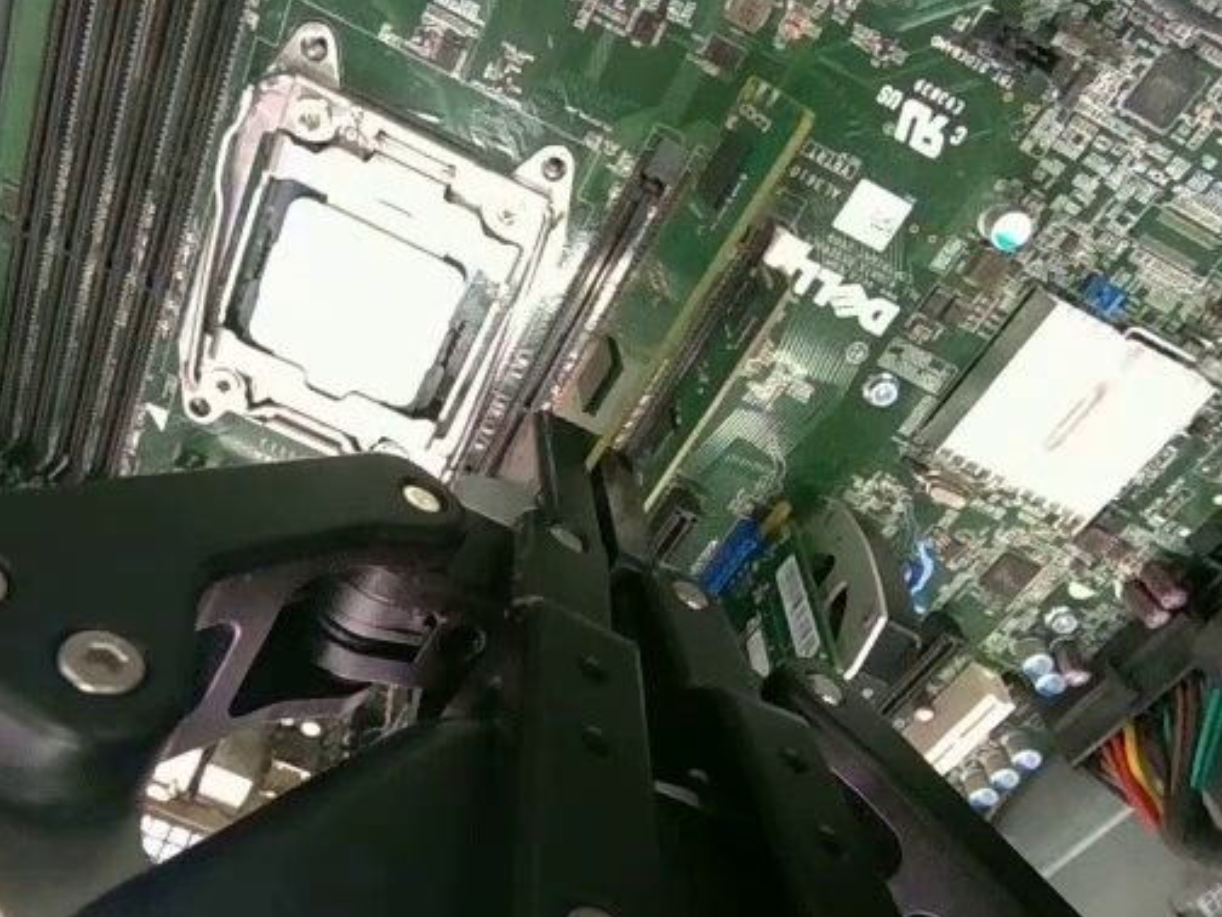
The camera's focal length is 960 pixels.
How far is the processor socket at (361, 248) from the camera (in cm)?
21.8
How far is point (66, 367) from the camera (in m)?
0.25
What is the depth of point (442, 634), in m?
0.12
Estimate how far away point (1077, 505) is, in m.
0.23
